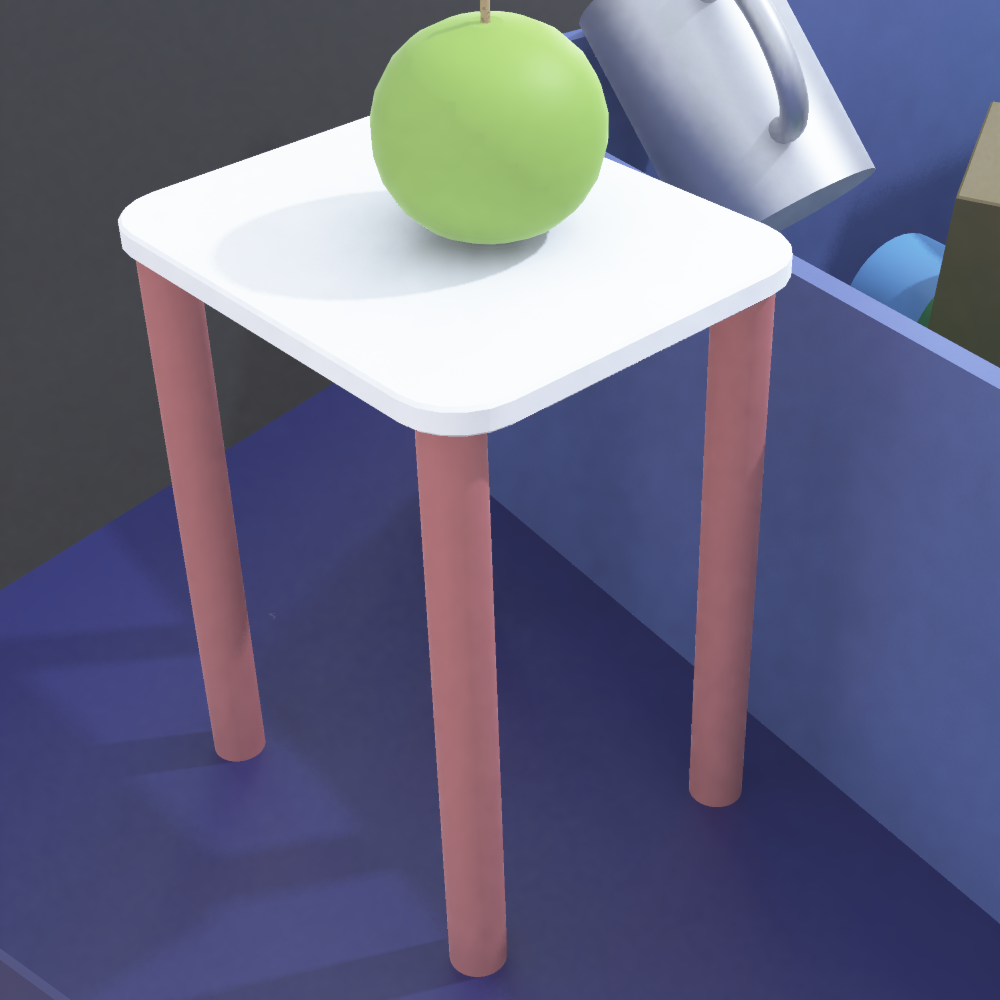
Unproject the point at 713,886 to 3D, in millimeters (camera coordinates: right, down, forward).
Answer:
(65, 118, 538)

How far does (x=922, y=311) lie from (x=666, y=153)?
0.495ft

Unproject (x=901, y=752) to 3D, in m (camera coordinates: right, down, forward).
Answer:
(0.122, 0.077, 0.535)

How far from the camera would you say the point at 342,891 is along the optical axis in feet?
1.77

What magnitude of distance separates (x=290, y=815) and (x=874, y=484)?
0.703 feet

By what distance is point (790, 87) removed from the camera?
0.59 meters

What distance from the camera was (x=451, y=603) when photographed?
43.3 centimetres

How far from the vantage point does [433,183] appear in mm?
435

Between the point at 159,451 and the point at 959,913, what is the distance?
22.56 inches

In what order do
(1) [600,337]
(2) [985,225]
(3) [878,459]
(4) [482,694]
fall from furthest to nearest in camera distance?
(2) [985,225] > (3) [878,459] > (4) [482,694] > (1) [600,337]

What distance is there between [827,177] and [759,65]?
0.05 m

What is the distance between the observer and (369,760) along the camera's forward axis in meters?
0.59

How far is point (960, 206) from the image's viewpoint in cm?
61.9

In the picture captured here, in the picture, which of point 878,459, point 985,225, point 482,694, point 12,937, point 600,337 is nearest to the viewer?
point 600,337

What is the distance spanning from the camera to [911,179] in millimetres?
804

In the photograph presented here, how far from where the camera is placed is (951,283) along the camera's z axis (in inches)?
25.09

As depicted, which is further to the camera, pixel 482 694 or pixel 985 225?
pixel 985 225

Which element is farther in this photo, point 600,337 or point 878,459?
point 878,459

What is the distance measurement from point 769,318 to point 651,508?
0.503 ft

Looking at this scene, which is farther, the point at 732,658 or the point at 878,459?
the point at 732,658

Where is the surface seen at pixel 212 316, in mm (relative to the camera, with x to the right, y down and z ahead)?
(-158, -101, 971)

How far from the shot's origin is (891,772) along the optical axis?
54.3cm

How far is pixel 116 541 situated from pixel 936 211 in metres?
0.41
